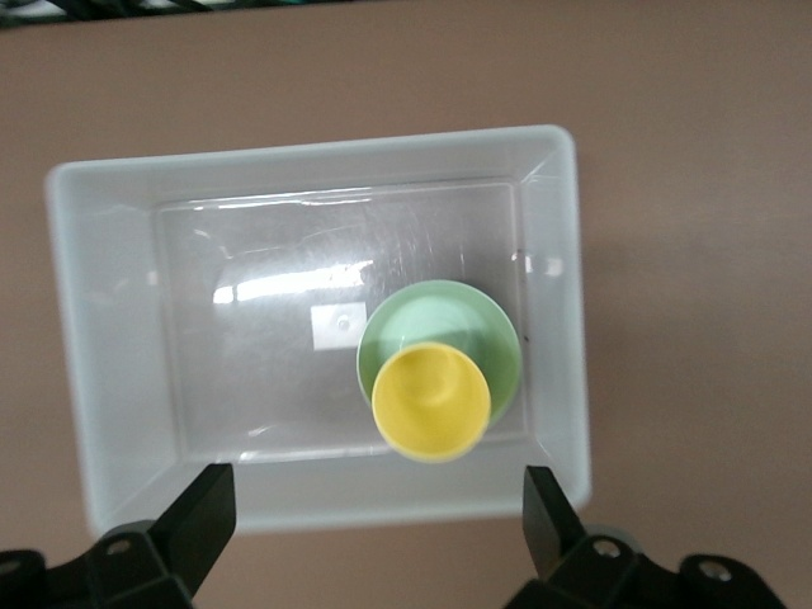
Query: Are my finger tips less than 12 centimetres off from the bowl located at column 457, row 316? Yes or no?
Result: no
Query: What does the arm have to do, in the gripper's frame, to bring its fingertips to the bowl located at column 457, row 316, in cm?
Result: You'd move 4.6 centimetres to the right, 3.8 centimetres up and 21.6 centimetres forward.
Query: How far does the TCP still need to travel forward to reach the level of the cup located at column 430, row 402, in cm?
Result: Estimated 18.9 centimetres.
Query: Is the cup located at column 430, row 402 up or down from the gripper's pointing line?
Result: For pointing at the cup located at column 430, row 402, the required vertical shift in the tool frame is down.
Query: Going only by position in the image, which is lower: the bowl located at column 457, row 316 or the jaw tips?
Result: In the image, the jaw tips appear lower than the bowl located at column 457, row 316.
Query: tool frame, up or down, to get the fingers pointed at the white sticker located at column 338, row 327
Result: The gripper should go up.
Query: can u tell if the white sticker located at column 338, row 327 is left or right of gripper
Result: The answer is left.
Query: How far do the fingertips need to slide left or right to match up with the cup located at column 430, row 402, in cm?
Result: About 2.5 centimetres to the right.
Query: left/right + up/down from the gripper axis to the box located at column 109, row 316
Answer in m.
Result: In the gripper's own frame, pointing the fingers straight at the box located at column 109, row 316 calls for a shift of 0.200 metres to the left and 0.042 metres up.
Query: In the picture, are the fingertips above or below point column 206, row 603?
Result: In the picture, the fingertips are above point column 206, row 603.
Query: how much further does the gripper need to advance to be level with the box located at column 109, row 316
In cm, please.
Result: The box located at column 109, row 316: 18.1 centimetres.
